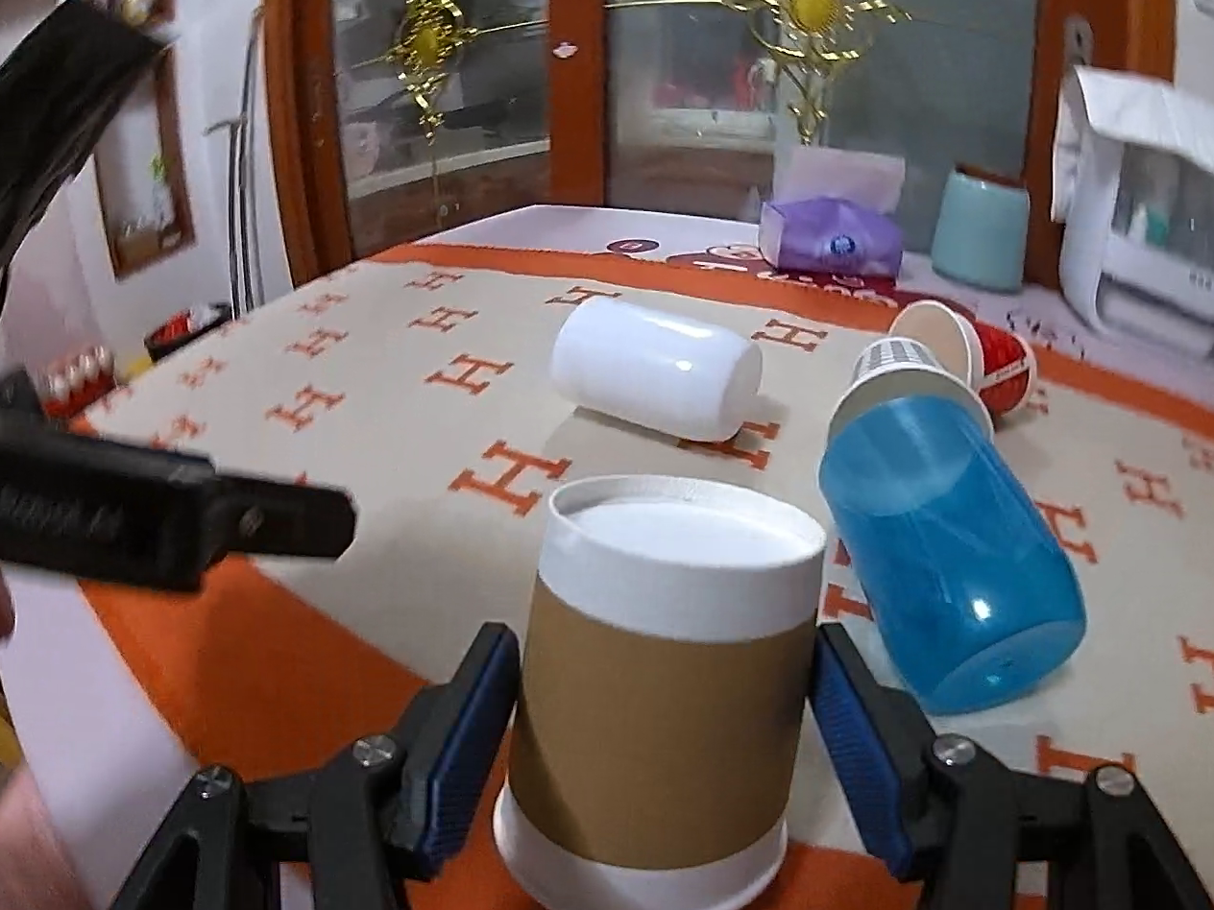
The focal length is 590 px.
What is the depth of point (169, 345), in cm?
98.5
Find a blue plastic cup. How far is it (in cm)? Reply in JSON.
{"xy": [971, 588], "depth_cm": 15.2}
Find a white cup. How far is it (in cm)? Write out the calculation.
Location: (677, 376)
Edge pixels: (640, 425), (673, 314)
Apparent size = sqrt((673 - 640)**2 + (425 - 314)**2) = 116 px
Real size ~ 5.7 cm
Depth = focal length * real size / apparent size = 590 * 5.7 / 116 = 29.0 cm
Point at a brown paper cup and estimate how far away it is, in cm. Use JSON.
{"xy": [640, 809], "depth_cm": 9.7}
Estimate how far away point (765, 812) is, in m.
0.108
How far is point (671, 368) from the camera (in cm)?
26.8
